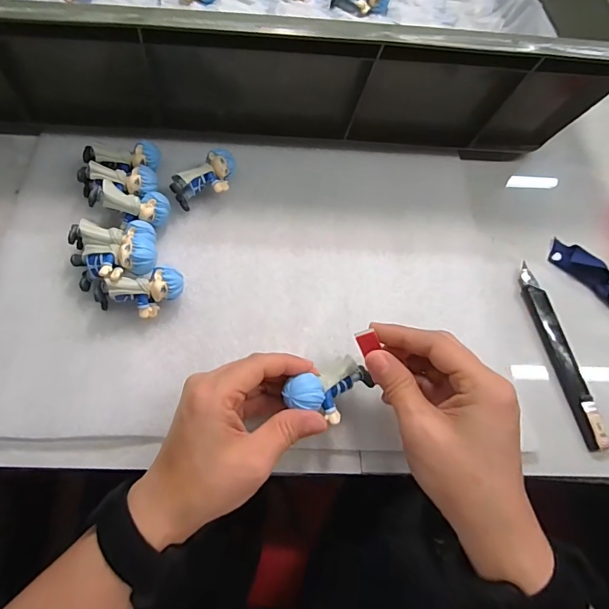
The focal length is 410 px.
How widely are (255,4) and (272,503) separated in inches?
27.83

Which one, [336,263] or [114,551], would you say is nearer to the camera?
[114,551]

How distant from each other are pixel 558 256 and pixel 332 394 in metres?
0.247

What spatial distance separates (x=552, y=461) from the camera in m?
0.340

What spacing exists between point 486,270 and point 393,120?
0.178 meters

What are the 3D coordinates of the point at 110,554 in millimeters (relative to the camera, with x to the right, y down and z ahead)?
(-111, 136, 241)

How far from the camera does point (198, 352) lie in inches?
12.22

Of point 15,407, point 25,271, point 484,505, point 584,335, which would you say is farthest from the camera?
point 584,335

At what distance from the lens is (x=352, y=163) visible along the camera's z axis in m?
0.402

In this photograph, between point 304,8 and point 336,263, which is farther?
point 304,8

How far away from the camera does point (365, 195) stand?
38.6 centimetres

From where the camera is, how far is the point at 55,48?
0.962ft

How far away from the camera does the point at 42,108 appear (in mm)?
326

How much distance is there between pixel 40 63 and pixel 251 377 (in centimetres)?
31.6

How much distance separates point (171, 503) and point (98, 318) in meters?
0.143

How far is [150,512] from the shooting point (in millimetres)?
241

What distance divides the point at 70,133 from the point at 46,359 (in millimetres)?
214

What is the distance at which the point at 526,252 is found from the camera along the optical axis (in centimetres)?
39.1

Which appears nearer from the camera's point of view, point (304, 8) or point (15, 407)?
point (15, 407)

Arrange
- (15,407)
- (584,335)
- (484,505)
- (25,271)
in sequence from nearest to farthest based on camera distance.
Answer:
(484,505) < (15,407) < (25,271) < (584,335)

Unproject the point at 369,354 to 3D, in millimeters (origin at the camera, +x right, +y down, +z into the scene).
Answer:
(37, 28, 276)

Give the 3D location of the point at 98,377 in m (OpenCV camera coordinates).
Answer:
(-0.149, 0.050, 0.287)

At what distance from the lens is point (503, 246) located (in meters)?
0.390
